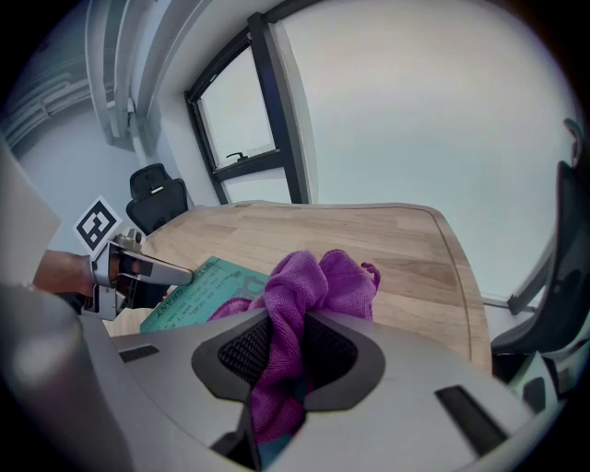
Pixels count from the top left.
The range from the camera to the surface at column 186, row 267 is 0.276 m.
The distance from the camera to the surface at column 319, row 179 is 0.749 m.
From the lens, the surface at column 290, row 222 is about 0.344 m away.
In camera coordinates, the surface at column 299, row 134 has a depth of 0.630 m.
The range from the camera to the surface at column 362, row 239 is 0.232 m.
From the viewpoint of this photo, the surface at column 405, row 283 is 0.145 m away.
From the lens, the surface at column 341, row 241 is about 0.241 m away.
